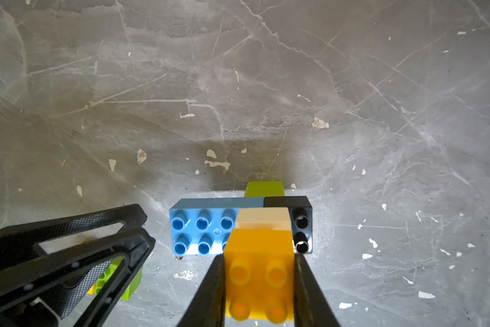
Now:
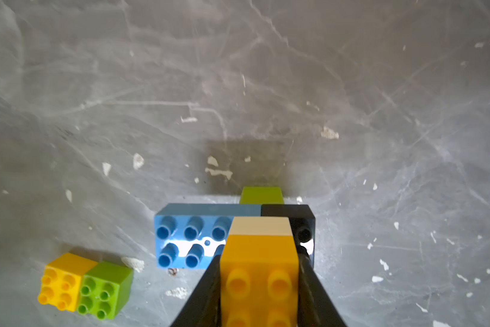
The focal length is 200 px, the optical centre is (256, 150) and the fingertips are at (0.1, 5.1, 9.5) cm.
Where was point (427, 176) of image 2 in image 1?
[412, 160]
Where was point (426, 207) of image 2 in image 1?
[411, 188]
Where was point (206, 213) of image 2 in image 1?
[215, 206]
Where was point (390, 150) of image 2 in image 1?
[377, 137]
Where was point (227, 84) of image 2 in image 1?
[221, 80]
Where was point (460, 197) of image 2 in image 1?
[443, 178]
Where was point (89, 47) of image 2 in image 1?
[87, 49]
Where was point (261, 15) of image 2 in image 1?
[251, 12]
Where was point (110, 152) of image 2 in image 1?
[115, 149]
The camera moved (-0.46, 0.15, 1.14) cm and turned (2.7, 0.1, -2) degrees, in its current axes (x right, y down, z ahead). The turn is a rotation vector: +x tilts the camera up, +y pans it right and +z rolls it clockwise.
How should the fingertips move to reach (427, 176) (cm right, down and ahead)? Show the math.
Same point in image 1: (412, 160)
Lens distortion: small
Without the rotation = (412, 160) rotated by (-2.7, -0.1, 2) degrees = (411, 175)
Parallax in x = 411 - 427 = -16 px
Pixels from centre = 411 - 256 = 155 px
Depth = (focal length × move right - pixels from centre × move ahead) / parallax = (200 × (-0.46) - 155 × 1.14) / (-16) = (-92 - 176.7) / (-16) = -268.7 / (-16) = 16.8 cm
Right of the camera ≈ 14.3 cm
Down from the camera ≈ 2.0 cm
From the fingertips = (right, down, depth) - fingertips = (14.3, 2.0, 16.8) - (0.1, 5.1, 9.5) = (14.2, -3.1, 7.3) cm
Would closing now pinch that exact spot? no
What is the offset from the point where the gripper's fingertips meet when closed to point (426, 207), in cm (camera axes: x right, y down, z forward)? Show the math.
Same point in image 1: (411, 188)
Lens distortion: small
Without the rotation = (411, 188) rotated by (-2.7, -0.1, 2) degrees = (411, 203)
Parallax in x = 411 - 426 = -15 px
Pixels from centre = 411 - 256 = 155 px
Depth = (focal length × move right - pixels from centre × move ahead) / parallax = (200 × (-0.46) - 155 × 1.14) / (-15) = (-92 - 176.7) / (-15) = -268.7 / (-15) = 17.9 cm
Right of the camera ≈ 15.1 cm
Down from the camera ≈ 4.7 cm
From the fingertips = (right, down, depth) - fingertips = (15.1, 4.7, 17.9) - (0.1, 5.1, 9.5) = (15.0, -0.4, 8.4) cm
Would closing now pinch that exact spot? no
